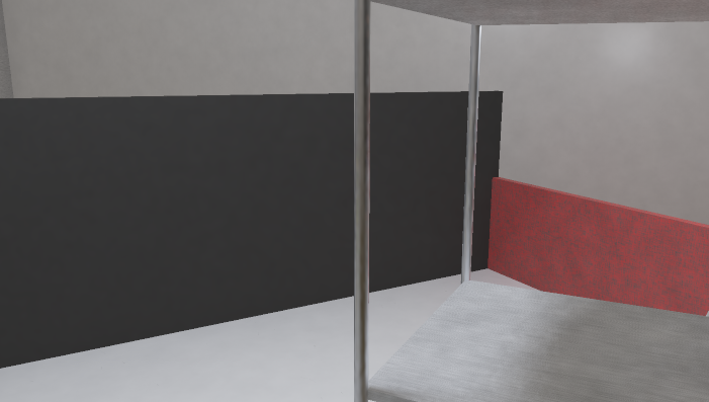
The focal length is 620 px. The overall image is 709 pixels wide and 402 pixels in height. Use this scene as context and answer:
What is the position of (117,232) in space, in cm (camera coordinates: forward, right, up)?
(112.8, -42.3, -5.6)

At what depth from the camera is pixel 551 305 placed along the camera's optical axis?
59.6 centimetres

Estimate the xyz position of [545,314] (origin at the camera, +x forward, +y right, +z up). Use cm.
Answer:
(57.4, 18.0, -10.7)

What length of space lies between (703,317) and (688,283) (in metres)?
0.602

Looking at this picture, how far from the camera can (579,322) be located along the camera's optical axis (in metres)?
0.555

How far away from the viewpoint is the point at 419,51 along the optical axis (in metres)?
2.636

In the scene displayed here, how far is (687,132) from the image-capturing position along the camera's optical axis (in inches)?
93.70

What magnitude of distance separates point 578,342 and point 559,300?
99 millimetres

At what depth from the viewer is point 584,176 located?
253.2 cm

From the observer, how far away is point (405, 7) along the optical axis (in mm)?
436

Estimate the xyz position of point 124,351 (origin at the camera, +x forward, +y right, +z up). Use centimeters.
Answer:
(113.5, -41.5, -27.3)

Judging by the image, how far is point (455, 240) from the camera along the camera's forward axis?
151.6 centimetres

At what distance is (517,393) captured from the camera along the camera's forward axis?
434 mm

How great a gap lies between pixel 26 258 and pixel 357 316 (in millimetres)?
844

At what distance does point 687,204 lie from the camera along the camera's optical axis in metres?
2.431
